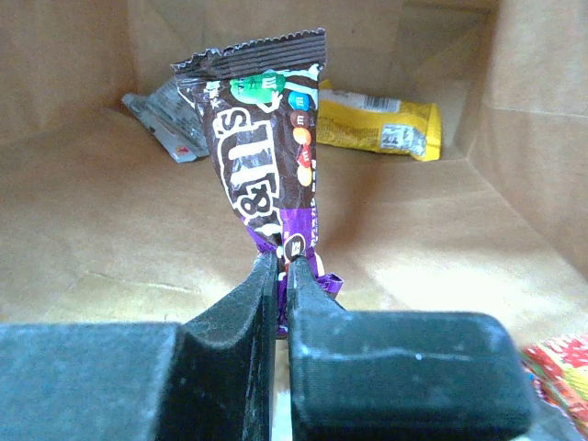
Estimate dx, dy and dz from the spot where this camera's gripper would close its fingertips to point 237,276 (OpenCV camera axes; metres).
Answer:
(-0.040, 0.023, 0.096)

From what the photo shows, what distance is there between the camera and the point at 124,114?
0.324 meters

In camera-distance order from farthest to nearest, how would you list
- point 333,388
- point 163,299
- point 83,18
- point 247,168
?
1. point 83,18
2. point 163,299
3. point 247,168
4. point 333,388

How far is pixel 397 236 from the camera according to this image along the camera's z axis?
306 mm

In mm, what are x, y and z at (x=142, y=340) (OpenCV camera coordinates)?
(-14, 11, 32)

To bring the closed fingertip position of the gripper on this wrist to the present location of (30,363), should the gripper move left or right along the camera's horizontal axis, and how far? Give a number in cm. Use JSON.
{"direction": "left", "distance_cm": 2.0}

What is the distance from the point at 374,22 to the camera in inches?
11.37

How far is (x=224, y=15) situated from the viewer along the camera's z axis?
0.311 metres

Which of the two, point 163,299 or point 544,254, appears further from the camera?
point 544,254

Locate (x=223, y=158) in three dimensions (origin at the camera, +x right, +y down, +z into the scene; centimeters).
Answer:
(-2.9, -2.3, 13.7)

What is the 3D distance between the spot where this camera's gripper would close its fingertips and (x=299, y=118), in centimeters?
5.6

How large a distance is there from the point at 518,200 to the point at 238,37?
11.32 inches

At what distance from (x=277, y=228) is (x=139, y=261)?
0.145 metres

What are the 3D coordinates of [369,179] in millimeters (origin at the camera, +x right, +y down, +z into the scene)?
(61, -34, 322)

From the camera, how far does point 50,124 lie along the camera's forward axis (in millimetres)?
284

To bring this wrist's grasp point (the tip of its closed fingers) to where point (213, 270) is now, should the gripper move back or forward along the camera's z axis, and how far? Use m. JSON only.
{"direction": "forward", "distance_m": 0.096}

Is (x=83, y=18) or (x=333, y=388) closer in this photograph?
(x=333, y=388)

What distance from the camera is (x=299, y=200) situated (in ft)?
0.440

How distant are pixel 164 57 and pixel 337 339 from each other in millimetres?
385

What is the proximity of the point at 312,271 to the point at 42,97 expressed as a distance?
267 millimetres

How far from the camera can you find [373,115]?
1.022 feet

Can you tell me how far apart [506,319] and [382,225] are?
11.4 cm

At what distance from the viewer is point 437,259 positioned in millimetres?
300

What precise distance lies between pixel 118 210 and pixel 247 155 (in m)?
0.169

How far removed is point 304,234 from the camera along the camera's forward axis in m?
0.136

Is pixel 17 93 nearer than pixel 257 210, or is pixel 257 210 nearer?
pixel 257 210

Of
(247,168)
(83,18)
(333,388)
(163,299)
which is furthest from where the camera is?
(83,18)
